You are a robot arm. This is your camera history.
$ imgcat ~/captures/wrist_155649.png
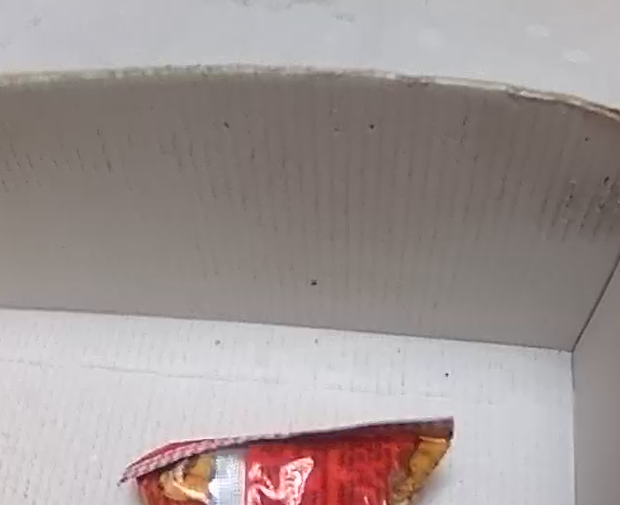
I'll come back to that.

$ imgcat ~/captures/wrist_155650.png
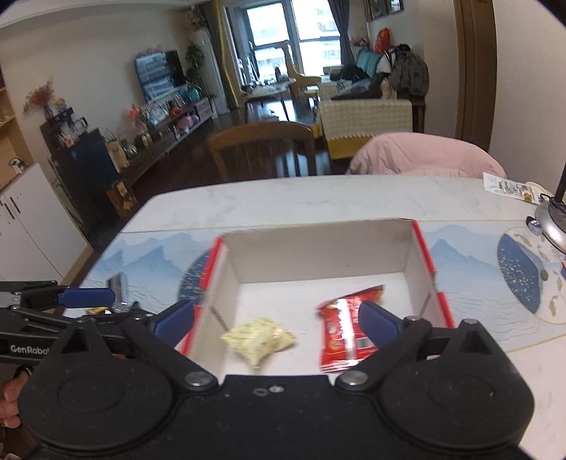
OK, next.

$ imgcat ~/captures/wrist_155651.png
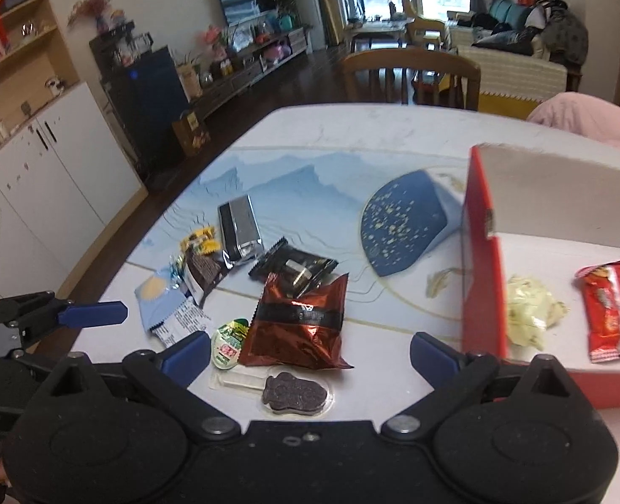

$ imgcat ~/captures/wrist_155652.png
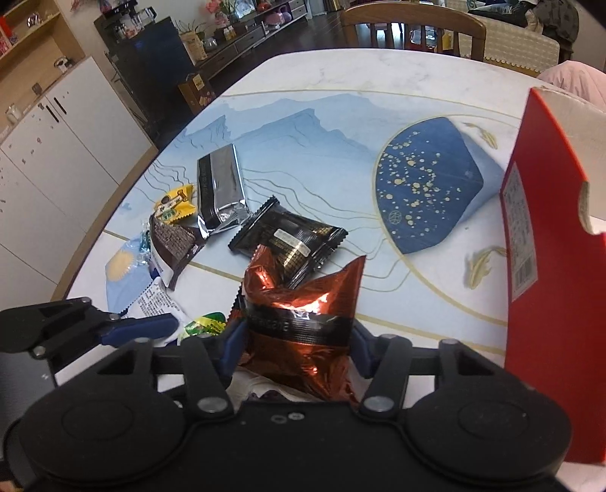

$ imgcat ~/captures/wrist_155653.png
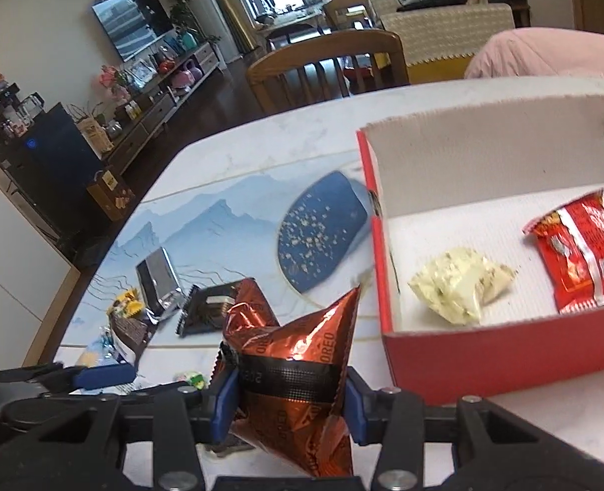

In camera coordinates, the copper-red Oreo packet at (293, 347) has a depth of 12.1cm.
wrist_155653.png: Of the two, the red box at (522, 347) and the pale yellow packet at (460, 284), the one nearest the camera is the red box.
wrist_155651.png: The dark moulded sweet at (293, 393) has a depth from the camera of 24.1cm.
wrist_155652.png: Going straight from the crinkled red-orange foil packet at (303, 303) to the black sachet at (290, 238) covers 7.8cm.
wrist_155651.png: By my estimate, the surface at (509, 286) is 22.1cm from the camera.
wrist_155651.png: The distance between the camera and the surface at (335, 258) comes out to 34.0cm.
